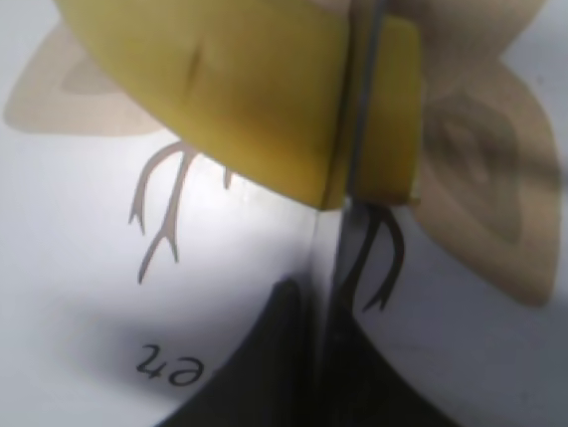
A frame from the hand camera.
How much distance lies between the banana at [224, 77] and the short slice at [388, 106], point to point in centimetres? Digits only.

2.8

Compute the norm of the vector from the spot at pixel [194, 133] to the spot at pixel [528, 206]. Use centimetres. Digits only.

7.0

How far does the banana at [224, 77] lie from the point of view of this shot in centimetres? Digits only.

7.8

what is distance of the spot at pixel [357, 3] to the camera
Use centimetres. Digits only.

9.0

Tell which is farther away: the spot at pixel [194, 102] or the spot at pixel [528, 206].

spot at pixel [528, 206]

